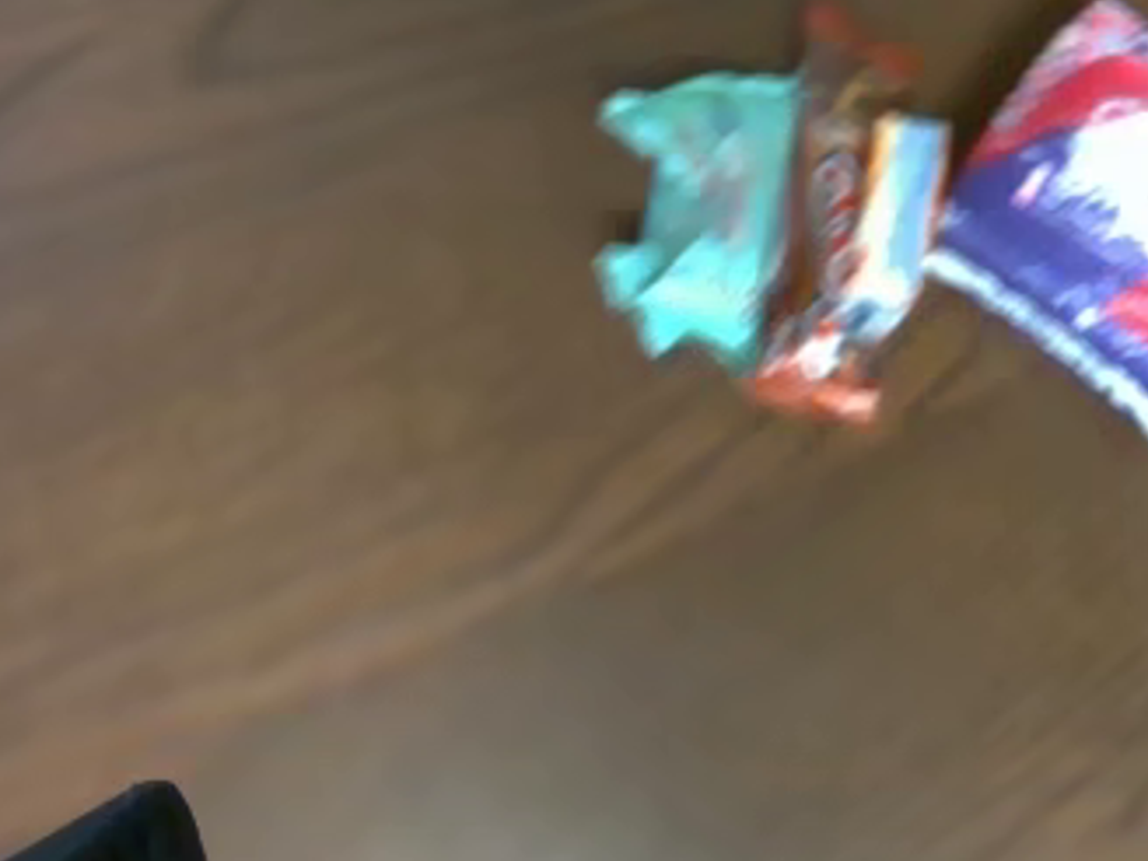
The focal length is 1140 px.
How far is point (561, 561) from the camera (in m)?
0.441
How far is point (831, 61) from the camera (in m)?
0.472
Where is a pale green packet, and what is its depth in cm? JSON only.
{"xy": [705, 127], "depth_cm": 44.2}
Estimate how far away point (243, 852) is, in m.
0.412
